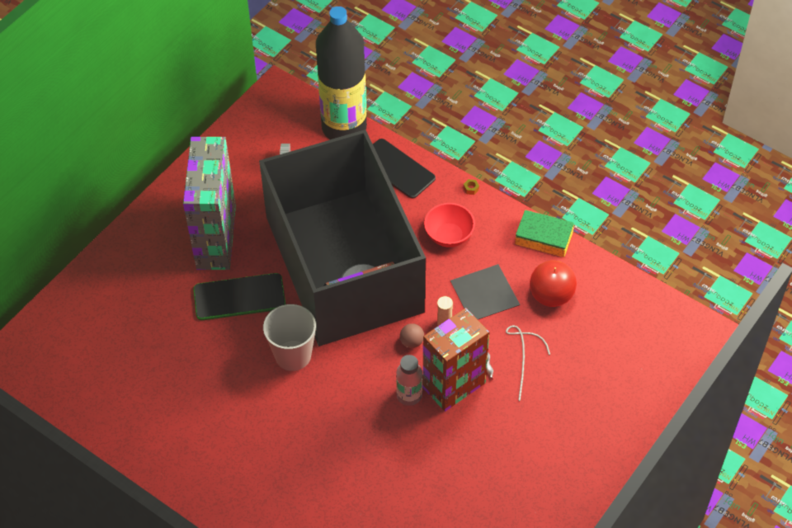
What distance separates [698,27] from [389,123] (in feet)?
2.912

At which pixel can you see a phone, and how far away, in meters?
(403, 169), 2.920 meters

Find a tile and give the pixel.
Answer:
[485,292]

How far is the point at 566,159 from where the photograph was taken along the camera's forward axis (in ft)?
12.748

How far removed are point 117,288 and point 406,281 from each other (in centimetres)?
53.6

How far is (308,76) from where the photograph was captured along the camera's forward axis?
13.290ft

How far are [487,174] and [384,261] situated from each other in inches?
43.55

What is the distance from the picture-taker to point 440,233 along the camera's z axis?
2840 millimetres

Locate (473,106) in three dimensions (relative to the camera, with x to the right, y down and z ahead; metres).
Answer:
(0.201, -0.407, 3.988)

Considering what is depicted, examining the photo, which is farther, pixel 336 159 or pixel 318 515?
pixel 336 159

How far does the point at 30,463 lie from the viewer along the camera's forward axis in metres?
2.450

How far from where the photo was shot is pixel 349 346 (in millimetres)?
2707

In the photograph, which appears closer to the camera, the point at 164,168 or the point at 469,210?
the point at 469,210

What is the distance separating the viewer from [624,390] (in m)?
2.652

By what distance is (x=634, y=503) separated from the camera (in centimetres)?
235.7

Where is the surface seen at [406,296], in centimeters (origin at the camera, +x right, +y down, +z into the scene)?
(1.8, 5.6, 268.0)

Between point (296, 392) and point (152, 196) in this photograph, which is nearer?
point (296, 392)

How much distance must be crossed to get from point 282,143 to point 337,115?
4.63 inches

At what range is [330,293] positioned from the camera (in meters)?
2.587
